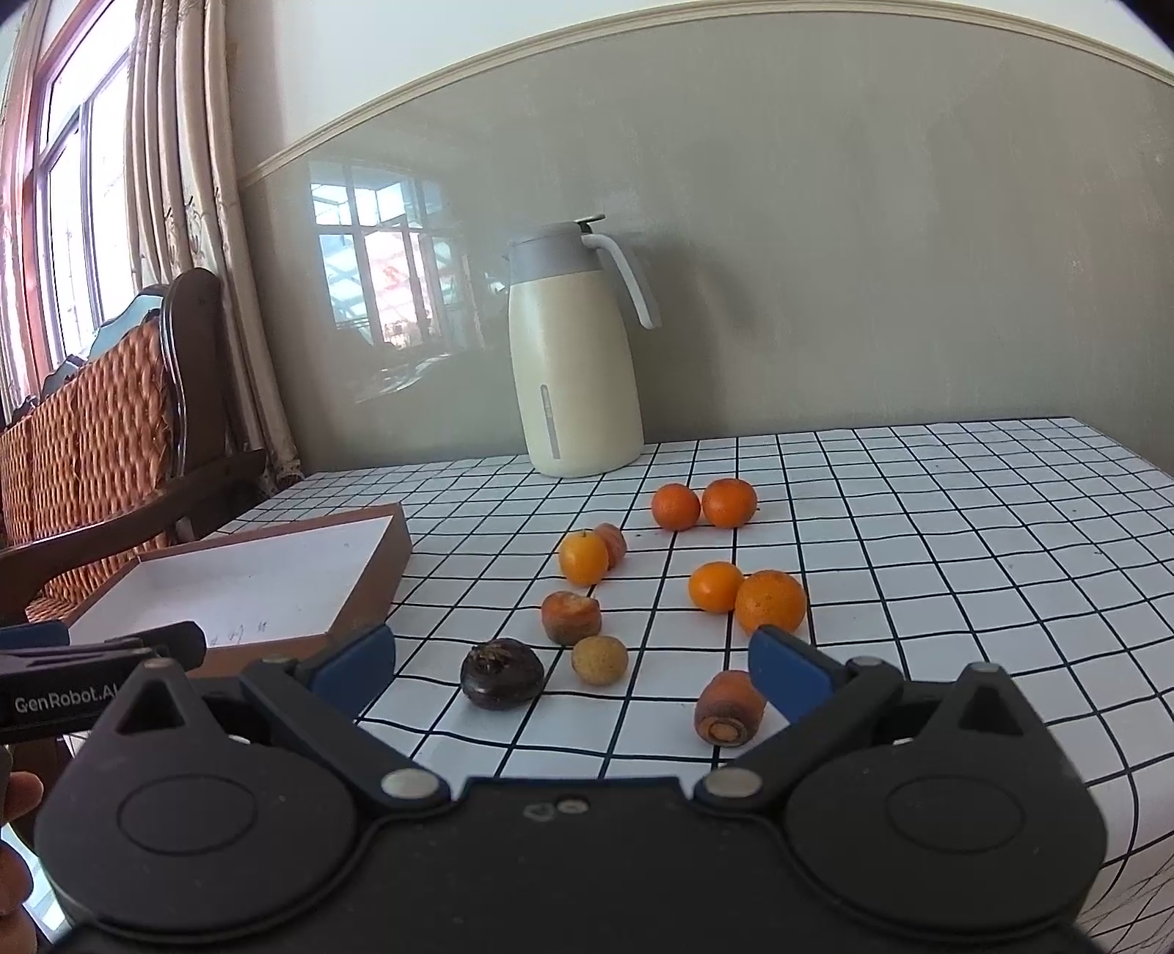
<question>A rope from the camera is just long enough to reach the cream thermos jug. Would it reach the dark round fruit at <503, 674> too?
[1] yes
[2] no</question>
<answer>1</answer>
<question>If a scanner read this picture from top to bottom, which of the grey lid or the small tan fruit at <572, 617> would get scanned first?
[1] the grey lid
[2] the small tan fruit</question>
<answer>1</answer>
